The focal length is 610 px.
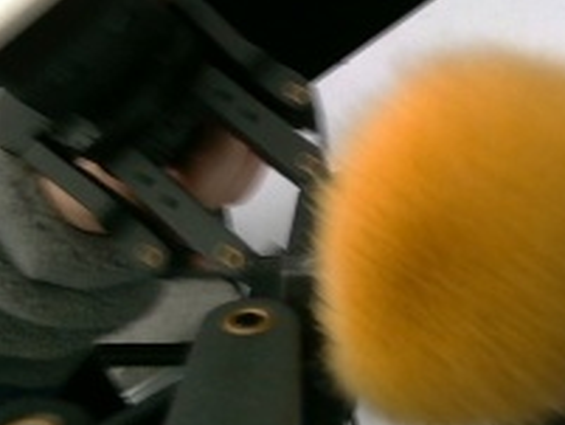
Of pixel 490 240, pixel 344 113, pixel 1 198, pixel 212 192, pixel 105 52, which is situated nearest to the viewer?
pixel 490 240

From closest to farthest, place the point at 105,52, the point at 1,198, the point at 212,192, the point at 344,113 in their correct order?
the point at 105,52
the point at 212,192
the point at 1,198
the point at 344,113

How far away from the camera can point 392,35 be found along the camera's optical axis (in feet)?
1.535

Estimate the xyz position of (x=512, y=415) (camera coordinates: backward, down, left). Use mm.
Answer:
(-60, 20, -23)

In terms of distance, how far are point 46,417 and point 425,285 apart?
0.041m

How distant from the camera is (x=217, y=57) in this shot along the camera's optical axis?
0.663 feet

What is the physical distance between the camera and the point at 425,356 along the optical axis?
0.061 metres

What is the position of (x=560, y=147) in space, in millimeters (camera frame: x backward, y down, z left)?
(-57, -6, -27)

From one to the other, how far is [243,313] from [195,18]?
0.458 ft

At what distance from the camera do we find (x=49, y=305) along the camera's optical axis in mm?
283

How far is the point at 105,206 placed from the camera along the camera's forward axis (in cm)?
19.8

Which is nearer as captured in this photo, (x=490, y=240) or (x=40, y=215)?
(x=490, y=240)

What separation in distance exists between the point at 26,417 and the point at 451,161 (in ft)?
0.165

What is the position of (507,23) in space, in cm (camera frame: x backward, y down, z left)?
(-38.8, -12.6, -15.0)

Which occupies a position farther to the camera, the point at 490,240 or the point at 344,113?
the point at 344,113

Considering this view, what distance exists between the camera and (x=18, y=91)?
18.0cm

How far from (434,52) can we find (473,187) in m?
0.387

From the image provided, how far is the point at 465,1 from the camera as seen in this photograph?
436 mm

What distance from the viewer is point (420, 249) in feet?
0.197

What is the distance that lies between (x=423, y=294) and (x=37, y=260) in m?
0.234

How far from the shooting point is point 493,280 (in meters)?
0.058
